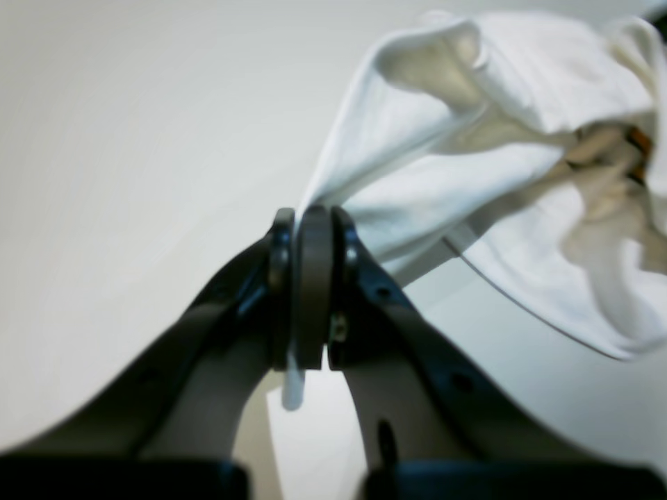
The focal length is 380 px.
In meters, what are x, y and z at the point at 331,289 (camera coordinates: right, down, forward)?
(-0.001, 0.010, 0.098)

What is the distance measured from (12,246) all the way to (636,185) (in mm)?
377

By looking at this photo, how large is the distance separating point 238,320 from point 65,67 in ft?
0.959

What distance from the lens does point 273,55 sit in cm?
29.5

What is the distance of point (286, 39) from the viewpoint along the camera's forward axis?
30.4 cm

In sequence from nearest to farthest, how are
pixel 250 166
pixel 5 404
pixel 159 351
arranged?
pixel 159 351, pixel 5 404, pixel 250 166

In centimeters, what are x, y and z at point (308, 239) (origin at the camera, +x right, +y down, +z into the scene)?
(-0.7, -0.3, 9.9)

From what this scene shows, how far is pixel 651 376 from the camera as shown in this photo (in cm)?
22.3

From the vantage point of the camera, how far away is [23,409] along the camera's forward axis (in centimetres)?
16.9

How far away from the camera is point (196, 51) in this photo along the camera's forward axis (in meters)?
0.285

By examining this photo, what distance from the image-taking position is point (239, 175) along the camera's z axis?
0.243 m

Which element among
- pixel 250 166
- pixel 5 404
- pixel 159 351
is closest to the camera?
pixel 159 351

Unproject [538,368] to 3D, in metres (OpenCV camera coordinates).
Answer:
(0.114, 0.066, 0.215)

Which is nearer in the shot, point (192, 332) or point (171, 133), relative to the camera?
point (192, 332)

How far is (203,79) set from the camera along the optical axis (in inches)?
10.75

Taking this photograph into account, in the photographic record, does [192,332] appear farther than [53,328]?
No

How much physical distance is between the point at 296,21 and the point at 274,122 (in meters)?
0.114

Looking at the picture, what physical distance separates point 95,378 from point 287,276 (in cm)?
14.9

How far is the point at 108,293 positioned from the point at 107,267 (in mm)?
15

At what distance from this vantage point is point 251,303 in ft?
0.272

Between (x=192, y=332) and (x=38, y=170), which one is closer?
(x=192, y=332)

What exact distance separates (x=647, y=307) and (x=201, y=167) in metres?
0.284

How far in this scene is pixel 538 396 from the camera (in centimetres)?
20.8
